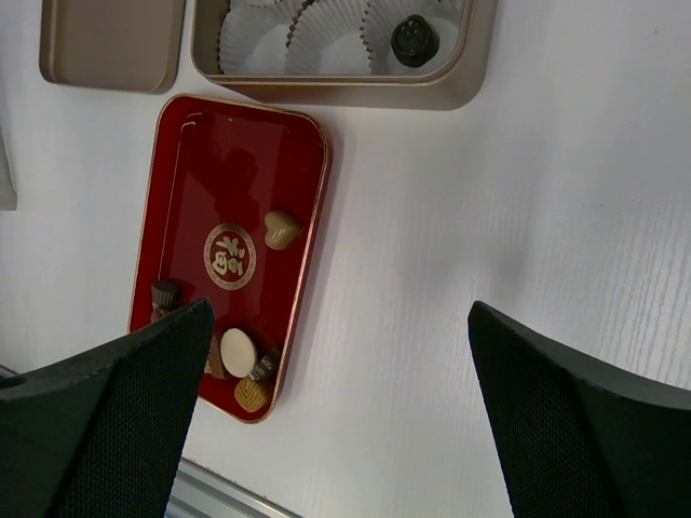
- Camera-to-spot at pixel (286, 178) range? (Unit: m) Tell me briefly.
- Looks like 0.319 metres.
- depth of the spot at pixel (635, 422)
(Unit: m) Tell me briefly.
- Depth: 0.064 metres.
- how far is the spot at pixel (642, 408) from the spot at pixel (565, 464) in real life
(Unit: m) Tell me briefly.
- 0.029 metres
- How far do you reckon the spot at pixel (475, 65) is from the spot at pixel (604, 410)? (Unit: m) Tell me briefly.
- I get 0.210 metres.
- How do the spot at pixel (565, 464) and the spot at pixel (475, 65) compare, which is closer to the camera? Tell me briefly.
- The spot at pixel (565, 464) is closer.
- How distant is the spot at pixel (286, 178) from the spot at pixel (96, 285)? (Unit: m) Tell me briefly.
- Around 0.255 metres, point to point.
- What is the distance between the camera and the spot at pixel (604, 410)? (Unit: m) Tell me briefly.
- About 0.072 metres from the camera.
